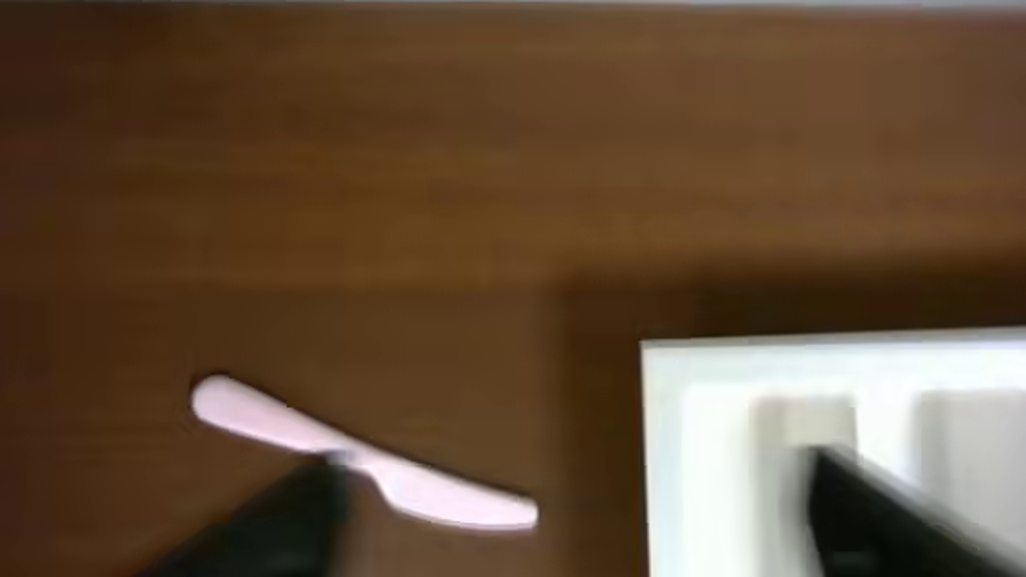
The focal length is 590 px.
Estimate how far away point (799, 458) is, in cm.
29.4
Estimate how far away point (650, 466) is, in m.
0.25
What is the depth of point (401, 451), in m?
0.29
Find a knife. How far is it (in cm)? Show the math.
Location: (359, 460)
Endpoints: (192, 395), (525, 529)
Size in pixels = sqrt((525 - 192)**2 + (529 - 395)**2) = 359 px
True size ~ 17.8 cm
Distance from the camera = focal length * true size / size in pixels = 590 * 17.8 / 359 = 29.3 cm
